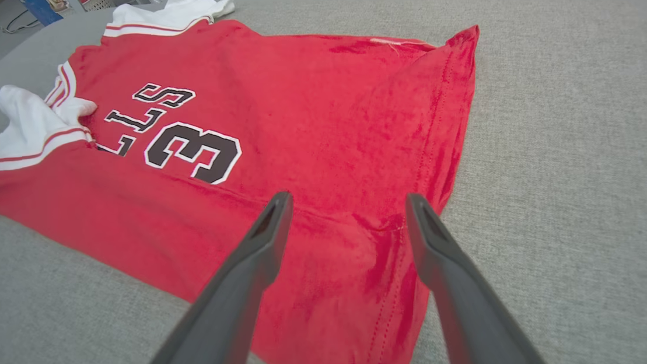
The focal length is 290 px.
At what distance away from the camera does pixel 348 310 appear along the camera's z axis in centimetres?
14.4

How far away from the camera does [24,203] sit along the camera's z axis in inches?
9.52

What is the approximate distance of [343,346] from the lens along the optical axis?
13.5 cm

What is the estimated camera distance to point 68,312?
19.5 centimetres

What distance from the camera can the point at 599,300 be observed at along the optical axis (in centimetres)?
12.6

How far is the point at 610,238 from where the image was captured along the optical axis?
0.449 ft

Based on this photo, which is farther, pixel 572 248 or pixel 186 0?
pixel 186 0

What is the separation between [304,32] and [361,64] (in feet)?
0.294

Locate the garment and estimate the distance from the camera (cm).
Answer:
(293, 100), 22.7 cm

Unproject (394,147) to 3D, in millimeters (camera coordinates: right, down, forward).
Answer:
(46, -23, 186)

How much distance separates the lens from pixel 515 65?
0.207 metres

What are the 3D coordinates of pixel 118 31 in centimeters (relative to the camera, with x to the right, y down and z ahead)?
(-24.6, -18.1, 34.3)

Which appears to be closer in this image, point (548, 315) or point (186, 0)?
point (548, 315)

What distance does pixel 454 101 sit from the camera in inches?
7.57

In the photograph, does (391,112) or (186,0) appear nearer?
(391,112)

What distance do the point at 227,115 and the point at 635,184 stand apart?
0.275 m

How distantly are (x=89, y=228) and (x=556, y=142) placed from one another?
32.7 cm

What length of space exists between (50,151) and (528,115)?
38.0 centimetres
